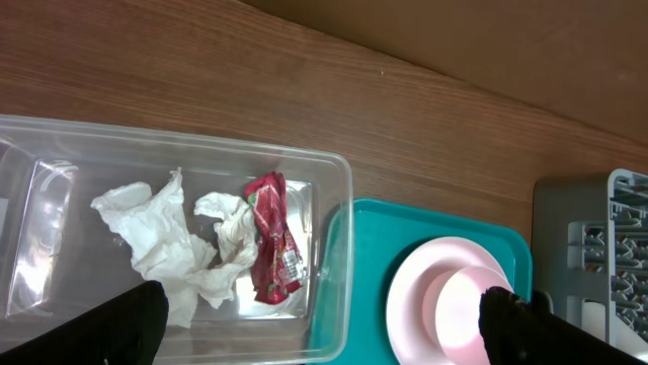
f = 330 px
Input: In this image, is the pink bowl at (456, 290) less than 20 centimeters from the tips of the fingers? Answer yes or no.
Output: no
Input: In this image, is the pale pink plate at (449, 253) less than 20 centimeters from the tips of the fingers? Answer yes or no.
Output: no
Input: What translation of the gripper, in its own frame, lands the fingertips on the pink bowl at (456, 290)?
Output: right 15.4 centimeters, down 21.0 centimeters and forward 21.9 centimeters
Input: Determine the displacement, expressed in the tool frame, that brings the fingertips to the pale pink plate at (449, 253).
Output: right 16.2 centimeters, down 19.9 centimeters and forward 27.4 centimeters
